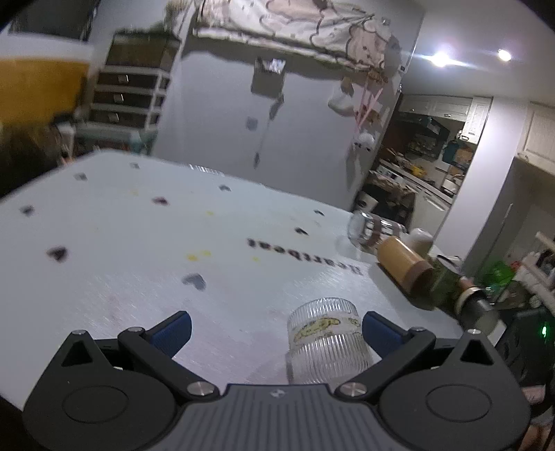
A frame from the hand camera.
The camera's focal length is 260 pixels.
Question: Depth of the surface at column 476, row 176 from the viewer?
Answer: Looking through the camera, the surface at column 476, row 176 is about 1483 mm away.

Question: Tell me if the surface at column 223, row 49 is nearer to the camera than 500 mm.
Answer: no

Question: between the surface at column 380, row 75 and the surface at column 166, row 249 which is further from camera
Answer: Comparing the surface at column 166, row 249 and the surface at column 380, row 75, the more distant object is the surface at column 380, row 75.

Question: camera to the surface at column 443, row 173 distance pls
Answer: The camera sees the surface at column 443, row 173 at a depth of 2316 mm.

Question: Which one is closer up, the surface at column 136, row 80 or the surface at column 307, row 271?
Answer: Of the surface at column 136, row 80 and the surface at column 307, row 271, nearest the camera position is the surface at column 307, row 271.

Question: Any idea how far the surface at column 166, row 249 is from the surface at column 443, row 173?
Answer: Straight-line distance, the surface at column 166, row 249 to the surface at column 443, row 173: 2928 mm.

